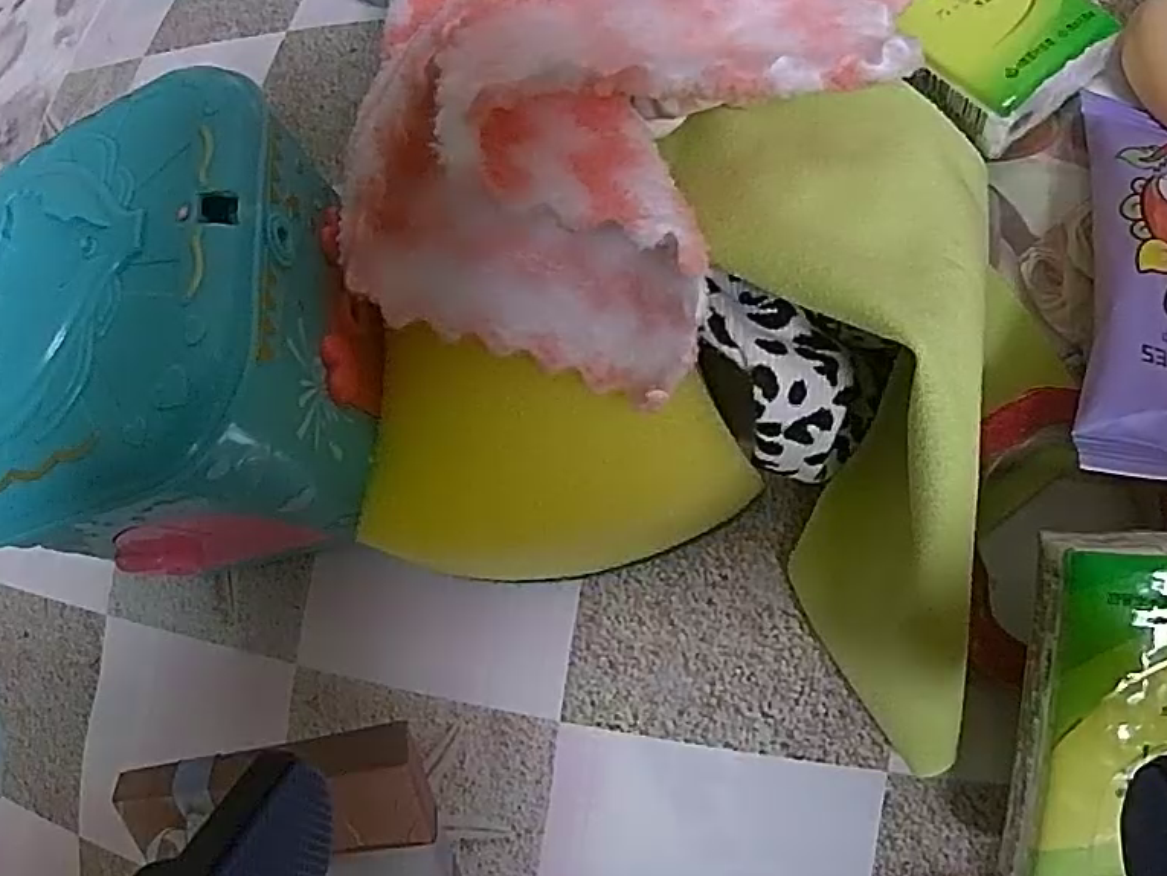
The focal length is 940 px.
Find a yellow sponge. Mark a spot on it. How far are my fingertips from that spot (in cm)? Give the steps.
Where the fingertips would meet: pixel (718, 735), depth ≈ 13.1 cm
Yellow sponge: pixel (539, 467), depth ≈ 16.5 cm
Ahead = object depth - fingertip depth = 16.5 - 13.1 = 3.4 cm
Right of the fingertips ≈ -3.2 cm
Down from the fingertips ≈ -3.9 cm
Distance = sqrt(ahead^2 + right^2 + down^2) = sqrt(3.4^2 + (-3.2)^2 + (-3.9)^2) = 6.1 cm
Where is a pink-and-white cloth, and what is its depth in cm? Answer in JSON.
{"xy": [603, 52], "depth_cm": 12.4}
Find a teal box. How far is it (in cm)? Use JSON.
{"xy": [112, 327], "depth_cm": 12.4}
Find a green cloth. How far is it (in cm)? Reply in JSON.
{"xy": [877, 302], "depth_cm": 13.6}
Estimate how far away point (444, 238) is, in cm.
15.7
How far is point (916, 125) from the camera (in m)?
0.174
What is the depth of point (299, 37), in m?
0.246
